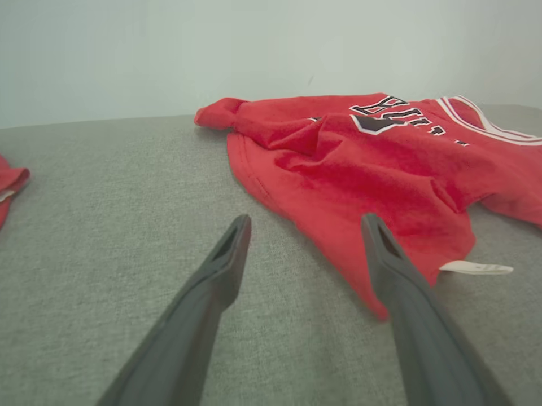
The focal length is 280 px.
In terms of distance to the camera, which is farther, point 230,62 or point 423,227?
point 230,62

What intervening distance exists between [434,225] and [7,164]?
35.2 centimetres

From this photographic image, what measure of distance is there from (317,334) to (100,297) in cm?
12.1

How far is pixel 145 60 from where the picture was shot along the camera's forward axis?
1.600 ft

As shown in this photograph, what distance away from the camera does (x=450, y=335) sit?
55 millimetres

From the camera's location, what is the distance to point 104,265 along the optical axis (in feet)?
0.563

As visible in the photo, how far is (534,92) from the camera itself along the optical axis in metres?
0.649

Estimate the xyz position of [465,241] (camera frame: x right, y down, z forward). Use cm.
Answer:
(13.7, 2.7, 17.4)

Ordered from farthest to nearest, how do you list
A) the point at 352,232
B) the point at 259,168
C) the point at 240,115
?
the point at 240,115, the point at 259,168, the point at 352,232

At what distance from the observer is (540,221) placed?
186mm

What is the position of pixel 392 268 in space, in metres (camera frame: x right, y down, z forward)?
(0.036, 0.020, 0.076)

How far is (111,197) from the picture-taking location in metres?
0.222

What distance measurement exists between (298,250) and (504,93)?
0.814 metres

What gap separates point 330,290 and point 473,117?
32.1 cm

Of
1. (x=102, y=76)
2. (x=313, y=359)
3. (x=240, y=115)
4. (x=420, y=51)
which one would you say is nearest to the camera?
(x=313, y=359)

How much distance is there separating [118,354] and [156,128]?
0.859 ft

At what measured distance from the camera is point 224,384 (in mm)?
123

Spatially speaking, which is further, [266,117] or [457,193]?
[266,117]

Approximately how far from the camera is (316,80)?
1.815ft

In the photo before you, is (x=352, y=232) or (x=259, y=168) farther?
(x=259, y=168)

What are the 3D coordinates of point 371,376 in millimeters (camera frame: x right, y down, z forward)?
(49, 85, 122)

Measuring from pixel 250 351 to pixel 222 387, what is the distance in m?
0.019

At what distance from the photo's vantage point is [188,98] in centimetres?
53.3
